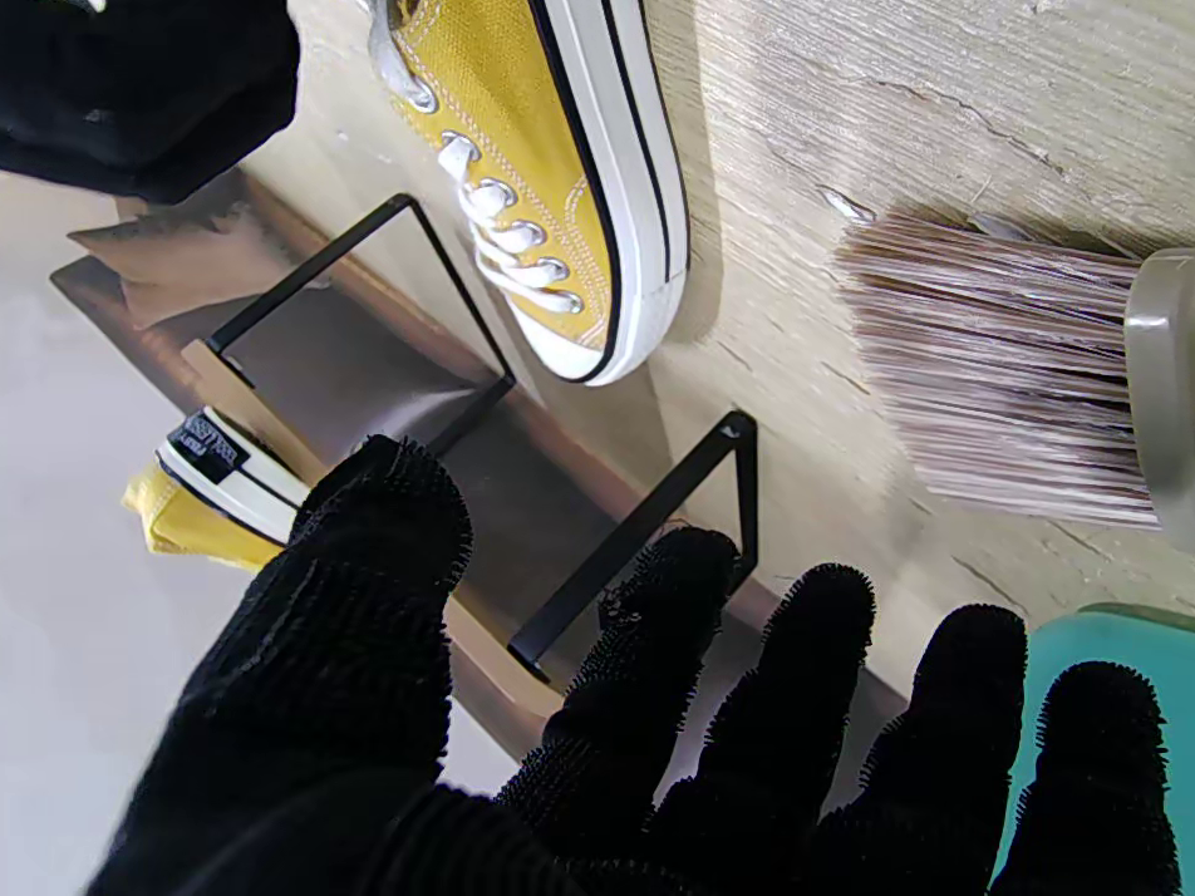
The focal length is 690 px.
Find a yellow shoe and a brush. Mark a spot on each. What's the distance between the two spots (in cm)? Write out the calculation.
Yellow shoe: at (520, 75), depth ≈ 17.4 cm
Brush: at (1077, 410), depth ≈ 15.6 cm
Offset in the image plane ≈ 15.7 cm
Depth offset = 17.4 - 15.6 = 1.8 cm
Distance = √(offset in the image plane² + depth offset²) = √(15.7² + 1.8²) = 15.8 cm
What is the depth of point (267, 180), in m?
0.724
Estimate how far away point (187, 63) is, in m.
0.127
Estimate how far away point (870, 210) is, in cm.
17.8
